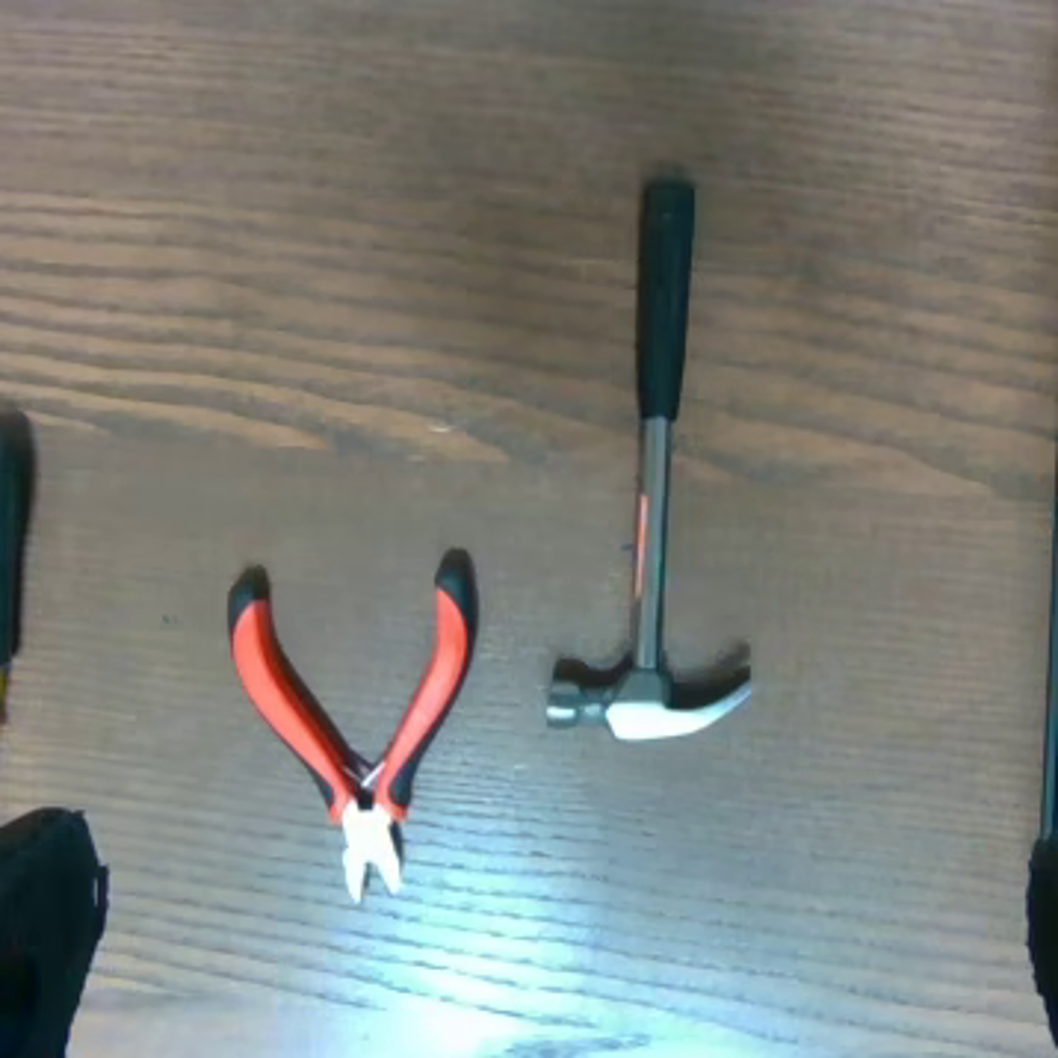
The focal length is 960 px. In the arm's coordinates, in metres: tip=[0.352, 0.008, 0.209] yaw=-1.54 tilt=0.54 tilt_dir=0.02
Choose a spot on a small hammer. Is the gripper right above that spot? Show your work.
Small hammer: at (651, 707)
Spot straight below the gripper: (559, 694)
Offset right in the image ≈ 0.029 m
Offset up in the image ≈ -0.003 m
Image right, in the arm's axes = (cos(yaw), sin(yaw)) = (cos(-1.54), sin(-1.54)) = (0.031, -1.000)
Image up, in the arm's axes = (-sin(yaw), cos(yaw)) = (1.000, 0.031)
Move = offset right * image right + offset up * image up = 0.029 * (0.031, -1.000) + (-0.003) * (1.000, 0.031) = (-0.002, -0.029) m
Goal = tip + move = (0.352, 0.008) + (-0.002, -0.029) = (0.350, -0.021) m
Distance to move = sqrt((-0.002)^2 + (-0.029)^2) = 0.029 m
Lined up (within 0.02 m)? 0.029 >= 0.02, so no
